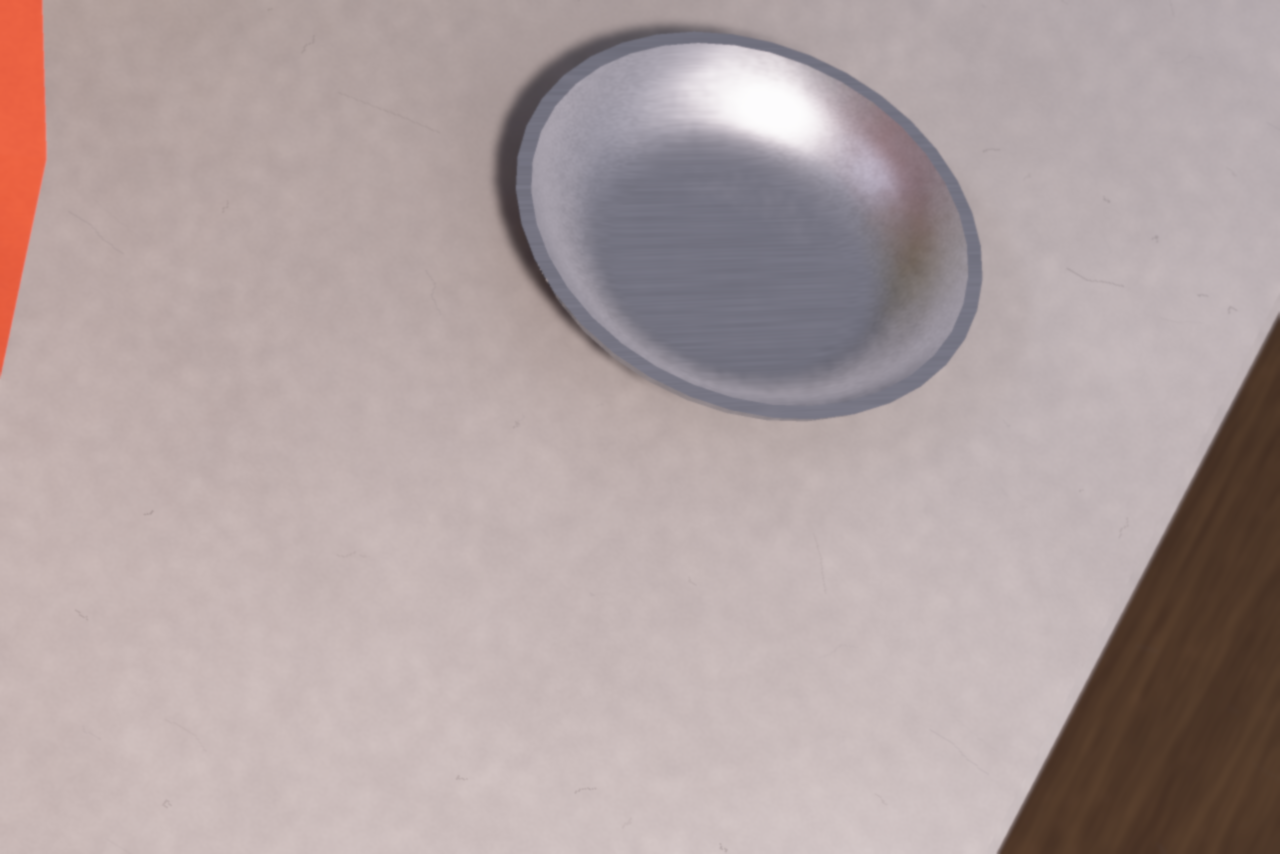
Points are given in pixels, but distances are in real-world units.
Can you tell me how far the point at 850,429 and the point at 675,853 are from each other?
0.344 ft

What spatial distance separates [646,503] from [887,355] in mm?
60

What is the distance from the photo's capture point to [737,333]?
66.6 centimetres

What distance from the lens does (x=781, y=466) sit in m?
0.656

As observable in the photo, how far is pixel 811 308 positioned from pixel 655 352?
37 millimetres

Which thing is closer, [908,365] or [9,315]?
[9,315]

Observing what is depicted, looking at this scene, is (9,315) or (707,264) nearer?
(9,315)

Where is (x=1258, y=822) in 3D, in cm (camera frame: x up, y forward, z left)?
(-20.7, 179.3, -32.4)

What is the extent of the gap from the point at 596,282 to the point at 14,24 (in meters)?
0.291

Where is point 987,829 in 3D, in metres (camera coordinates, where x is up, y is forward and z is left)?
(-0.073, 0.621, -0.063)

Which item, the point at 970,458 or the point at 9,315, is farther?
the point at 970,458

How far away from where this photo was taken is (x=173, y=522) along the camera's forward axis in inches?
24.07

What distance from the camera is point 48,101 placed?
0.658 m

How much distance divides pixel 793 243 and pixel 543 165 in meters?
0.055

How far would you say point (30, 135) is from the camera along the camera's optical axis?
14.61 inches

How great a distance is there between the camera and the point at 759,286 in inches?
26.57

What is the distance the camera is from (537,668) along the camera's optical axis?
61.5 centimetres

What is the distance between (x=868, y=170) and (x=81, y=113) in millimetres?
157

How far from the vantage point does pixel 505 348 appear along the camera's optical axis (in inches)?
25.75

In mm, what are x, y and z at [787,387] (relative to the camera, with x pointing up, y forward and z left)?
(8, 660, -28)

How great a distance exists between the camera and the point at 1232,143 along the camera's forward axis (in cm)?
74.0
